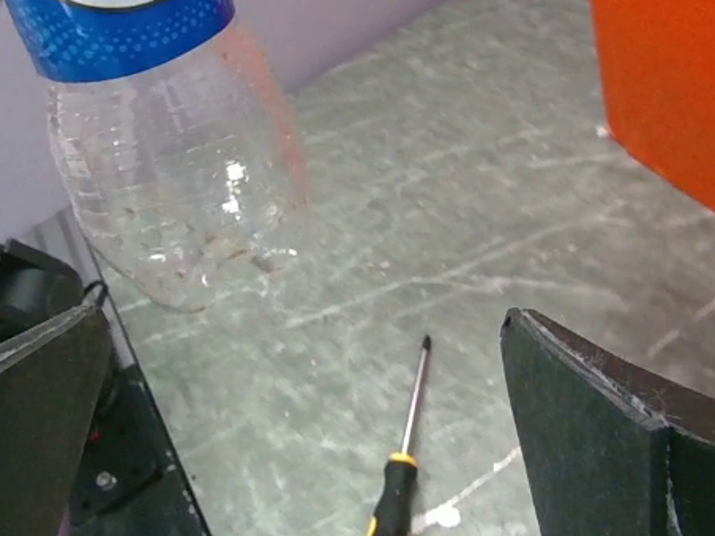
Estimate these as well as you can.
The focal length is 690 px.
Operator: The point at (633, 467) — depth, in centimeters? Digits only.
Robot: 9
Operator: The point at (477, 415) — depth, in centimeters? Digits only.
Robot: 45
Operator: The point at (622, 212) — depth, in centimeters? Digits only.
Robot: 52
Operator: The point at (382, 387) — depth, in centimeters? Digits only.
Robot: 48
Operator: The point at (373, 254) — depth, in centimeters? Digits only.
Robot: 57
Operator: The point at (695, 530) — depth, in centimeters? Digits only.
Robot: 7
